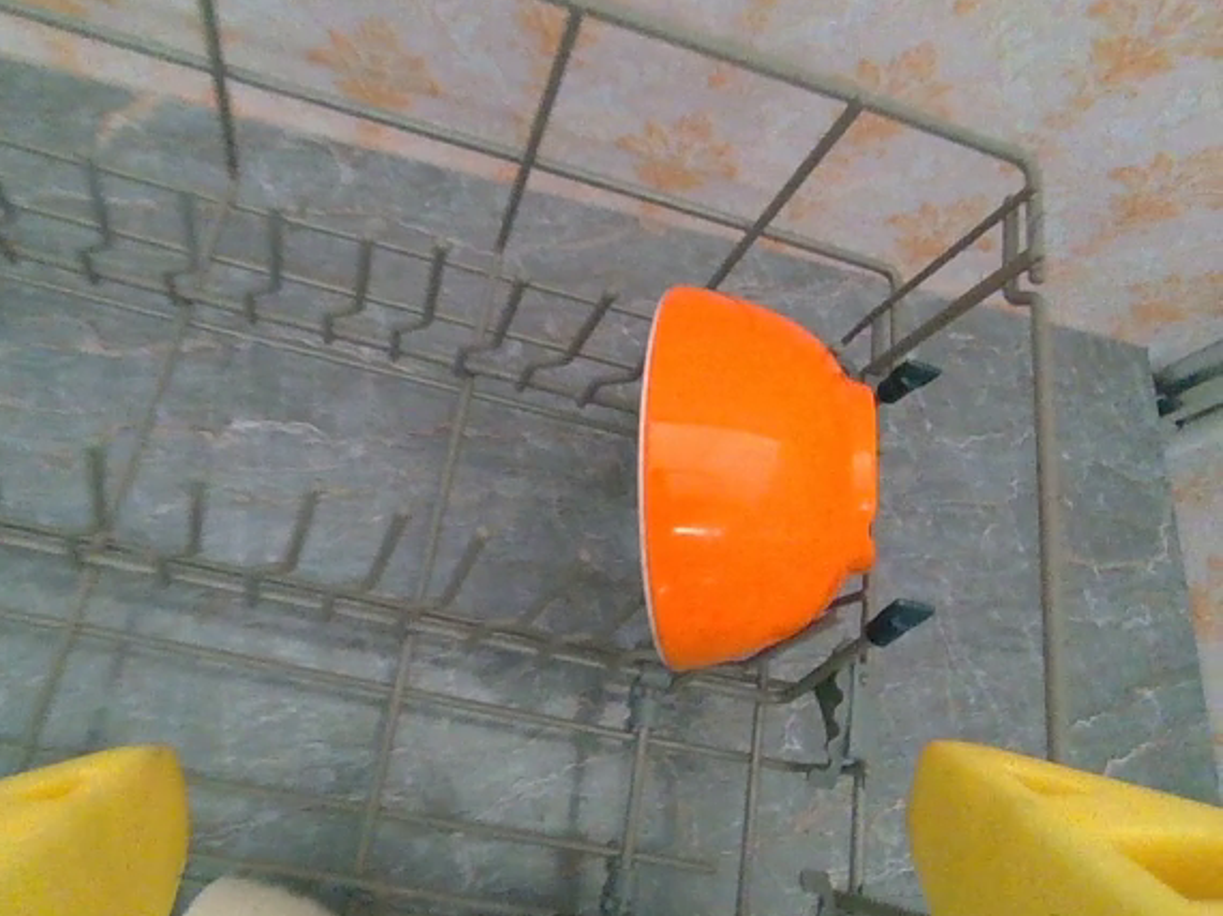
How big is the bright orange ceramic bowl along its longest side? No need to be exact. 0.10 metres
